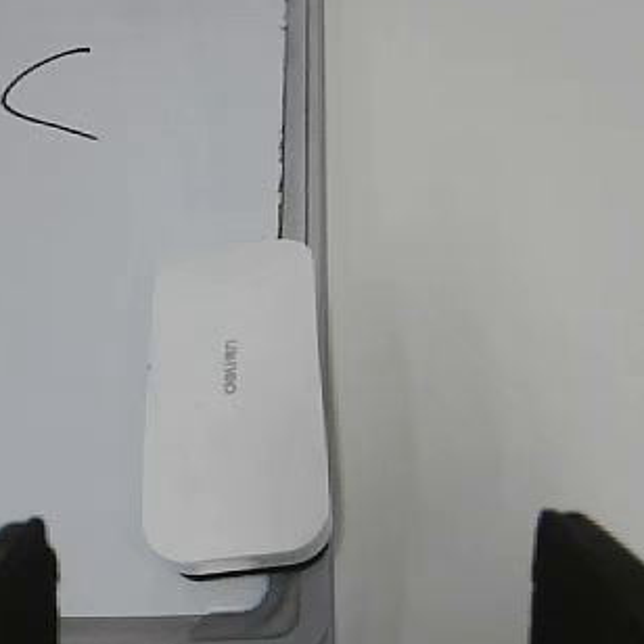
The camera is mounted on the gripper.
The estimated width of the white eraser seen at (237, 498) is 6 centimeters.
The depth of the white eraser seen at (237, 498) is 32 centimeters.
